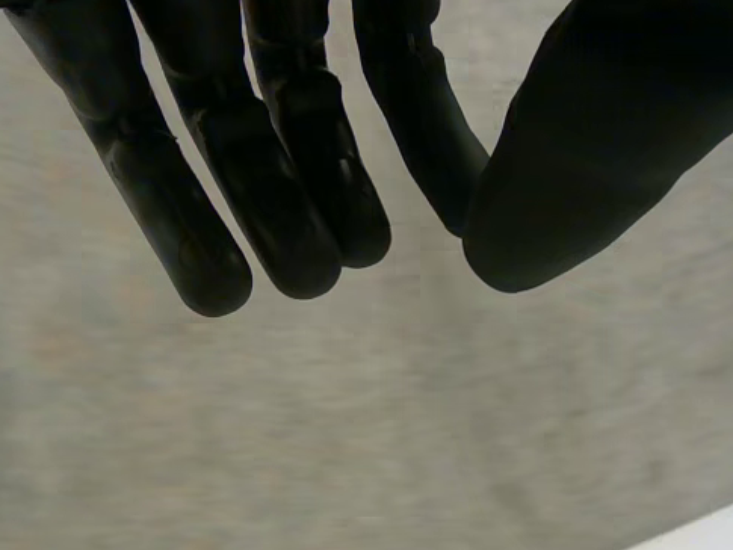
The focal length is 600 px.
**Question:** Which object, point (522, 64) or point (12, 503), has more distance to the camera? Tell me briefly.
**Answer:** Point (522, 64) is deeper.

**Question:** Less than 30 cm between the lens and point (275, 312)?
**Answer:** No.

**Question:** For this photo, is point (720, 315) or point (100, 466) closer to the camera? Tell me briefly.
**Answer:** Point (100, 466) sits closer.

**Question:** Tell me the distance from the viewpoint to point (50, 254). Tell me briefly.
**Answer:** Estimated at 62.3 cm.

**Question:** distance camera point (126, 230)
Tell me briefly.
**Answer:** That's 63.8 cm.

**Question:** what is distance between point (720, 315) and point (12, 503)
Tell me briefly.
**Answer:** It comes to 84.1 cm.

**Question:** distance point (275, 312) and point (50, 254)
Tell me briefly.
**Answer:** Somewhere around 24.1 cm.

